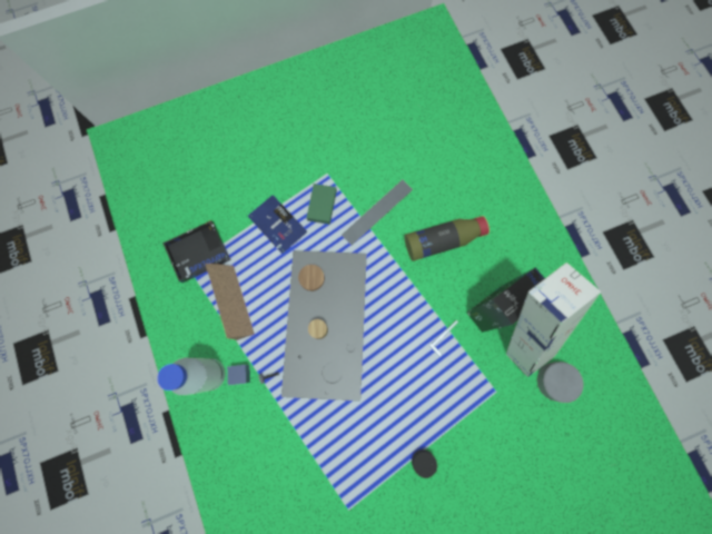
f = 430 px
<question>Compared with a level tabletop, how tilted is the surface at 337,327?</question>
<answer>0°.</answer>
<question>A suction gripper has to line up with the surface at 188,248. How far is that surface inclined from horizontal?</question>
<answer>0°.</answer>
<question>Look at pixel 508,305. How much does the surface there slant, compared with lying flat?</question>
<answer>0°.</answer>
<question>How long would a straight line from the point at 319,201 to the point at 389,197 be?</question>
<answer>0.111 meters.</answer>
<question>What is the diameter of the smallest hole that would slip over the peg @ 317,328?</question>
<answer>0.025 meters.</answer>
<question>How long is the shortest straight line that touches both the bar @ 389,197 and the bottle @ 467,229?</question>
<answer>0.049 meters.</answer>
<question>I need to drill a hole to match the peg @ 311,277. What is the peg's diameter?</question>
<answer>0.037 meters.</answer>
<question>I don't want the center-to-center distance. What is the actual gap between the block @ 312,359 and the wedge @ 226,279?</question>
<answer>0.052 meters.</answer>
